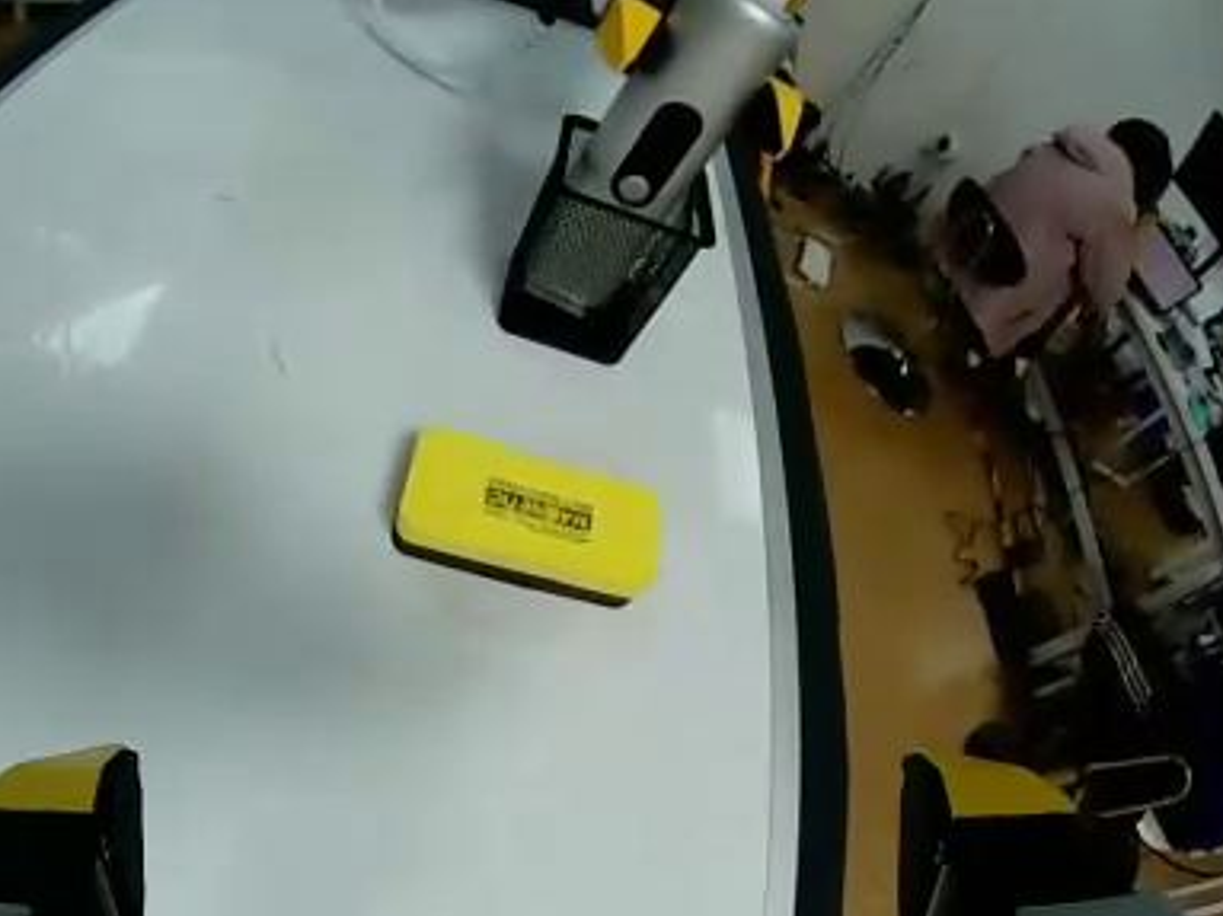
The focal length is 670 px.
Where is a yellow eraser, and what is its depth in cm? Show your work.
Location: (499, 512)
Opposite edges: (407, 485), (656, 555)
Apparent size = sqrt((656 - 407)^2 + (555 - 485)^2) = 259 px
Real size ≈ 10.7 cm
Distance = focal length * real size / apparent size = 670 * 10.7 / 259 = 27.7 cm
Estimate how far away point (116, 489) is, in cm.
24.6
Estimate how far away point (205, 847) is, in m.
0.194
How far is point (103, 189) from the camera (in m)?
0.318
